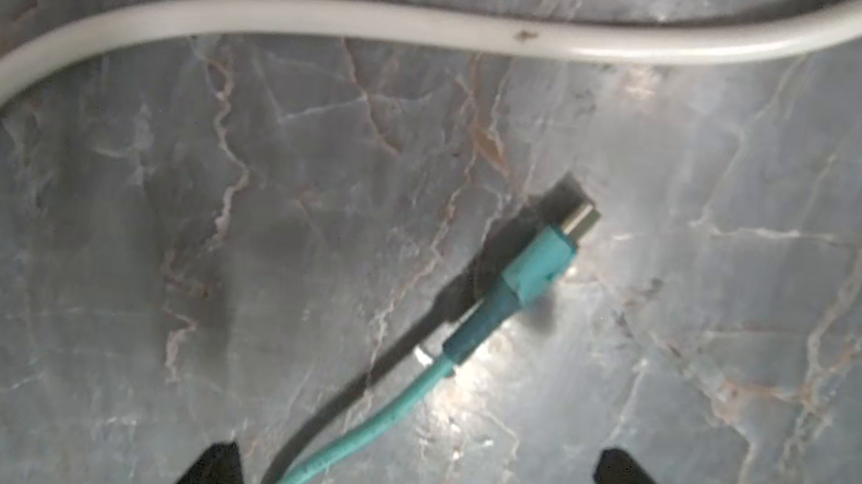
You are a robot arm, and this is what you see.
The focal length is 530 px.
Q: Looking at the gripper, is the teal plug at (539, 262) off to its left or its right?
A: The answer is right.
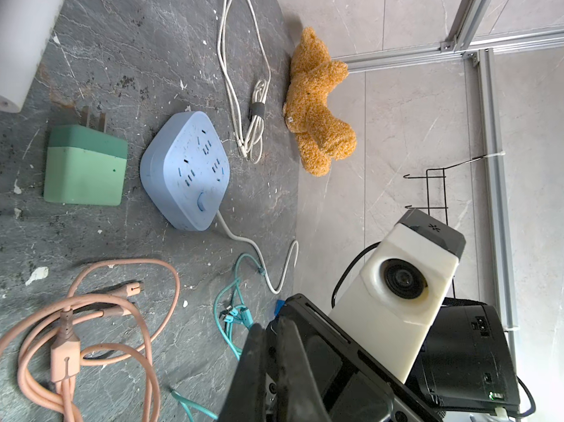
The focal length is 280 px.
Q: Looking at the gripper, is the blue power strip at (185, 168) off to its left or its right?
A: The answer is left.
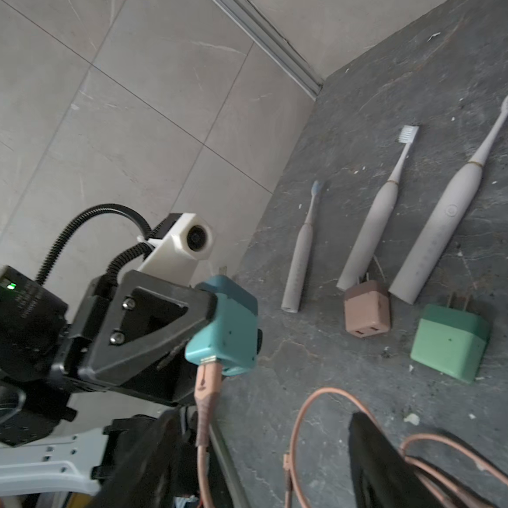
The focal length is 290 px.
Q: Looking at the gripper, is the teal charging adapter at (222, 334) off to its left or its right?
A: The answer is left.
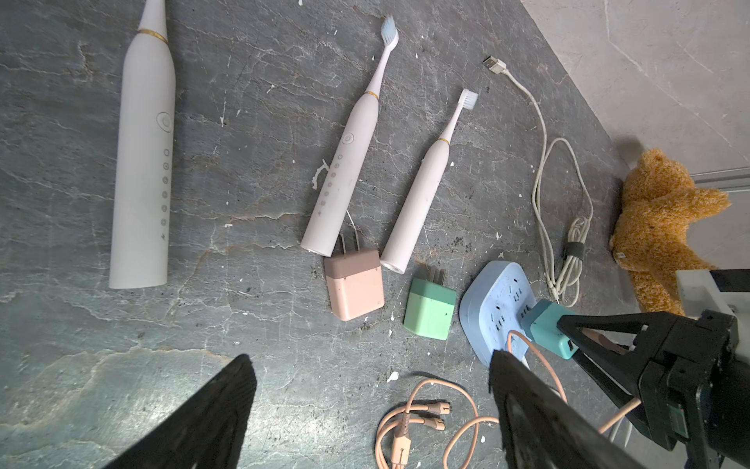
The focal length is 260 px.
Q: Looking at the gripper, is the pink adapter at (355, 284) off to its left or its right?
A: The answer is left.
